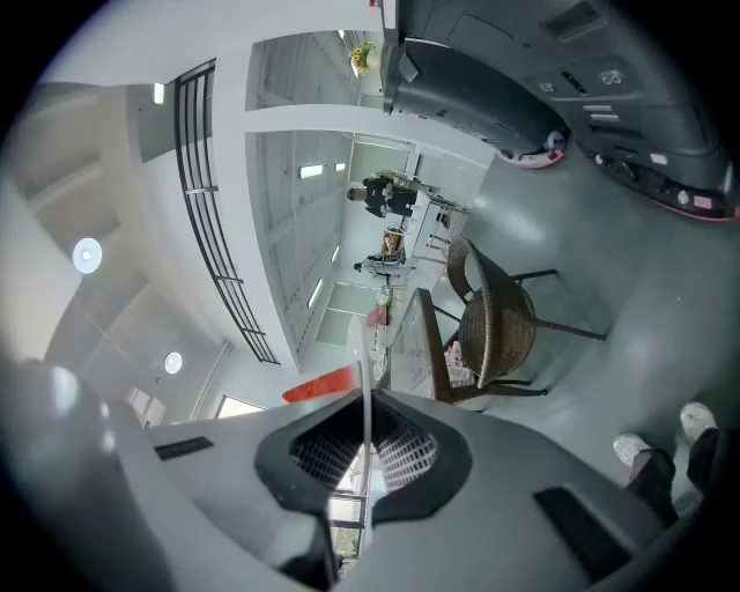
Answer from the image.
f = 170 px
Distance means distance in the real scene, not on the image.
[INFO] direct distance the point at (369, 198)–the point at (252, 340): 12.5 ft
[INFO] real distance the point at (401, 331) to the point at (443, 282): 4.1 ft
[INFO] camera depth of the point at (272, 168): 6.3 ft
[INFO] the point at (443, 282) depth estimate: 6.6 ft
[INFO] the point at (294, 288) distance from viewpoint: 12.5 ft
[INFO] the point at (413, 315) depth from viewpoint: 2.8 ft
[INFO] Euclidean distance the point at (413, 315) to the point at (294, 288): 11.6 ft
